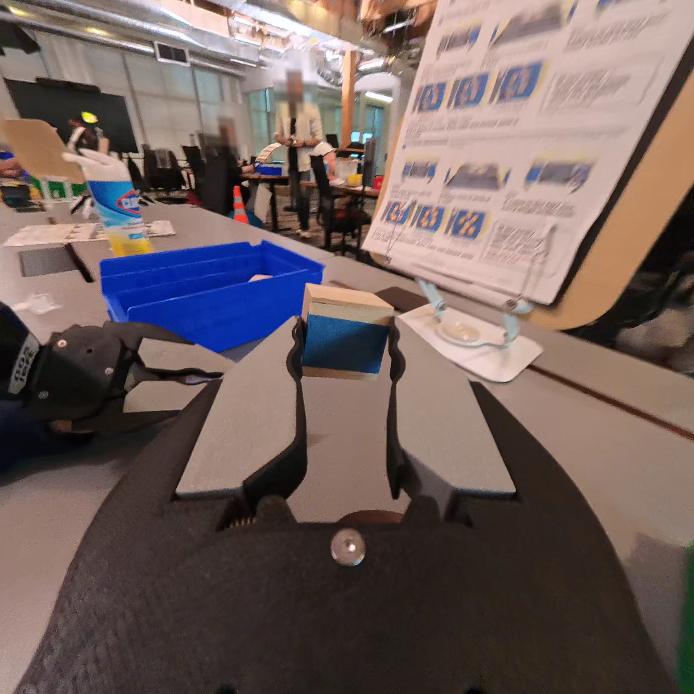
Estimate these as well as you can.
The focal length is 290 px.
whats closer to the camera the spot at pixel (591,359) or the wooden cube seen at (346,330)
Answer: The wooden cube seen at (346,330)
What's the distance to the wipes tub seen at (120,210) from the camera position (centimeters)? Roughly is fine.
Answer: 66 centimeters
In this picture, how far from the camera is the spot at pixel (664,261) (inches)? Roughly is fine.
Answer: 53 inches
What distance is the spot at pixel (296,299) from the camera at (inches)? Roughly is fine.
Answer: 19 inches
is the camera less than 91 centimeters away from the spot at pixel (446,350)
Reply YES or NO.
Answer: YES
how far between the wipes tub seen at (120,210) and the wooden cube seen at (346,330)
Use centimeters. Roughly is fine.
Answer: 80 centimeters
